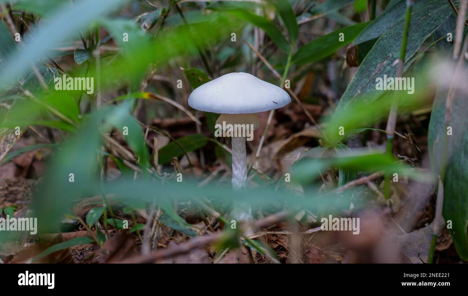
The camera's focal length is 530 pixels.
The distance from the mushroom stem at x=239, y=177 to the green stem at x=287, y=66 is 11.7 cm.
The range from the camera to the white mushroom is 36.3 cm.
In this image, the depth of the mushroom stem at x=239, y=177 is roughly 42.6 cm.
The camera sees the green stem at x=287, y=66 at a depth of 47.7 cm.
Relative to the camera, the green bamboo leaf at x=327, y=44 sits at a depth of 47.5 cm.
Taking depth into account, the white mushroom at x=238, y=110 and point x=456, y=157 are 14.2 cm apart.
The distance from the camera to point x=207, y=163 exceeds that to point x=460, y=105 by 24.8 cm.
